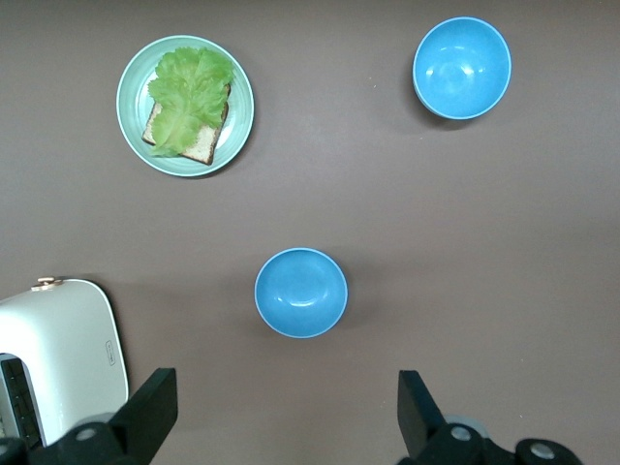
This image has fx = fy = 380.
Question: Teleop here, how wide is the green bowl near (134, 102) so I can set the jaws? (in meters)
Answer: approx. 0.198m

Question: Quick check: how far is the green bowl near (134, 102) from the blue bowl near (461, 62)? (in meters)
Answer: approx. 0.482m

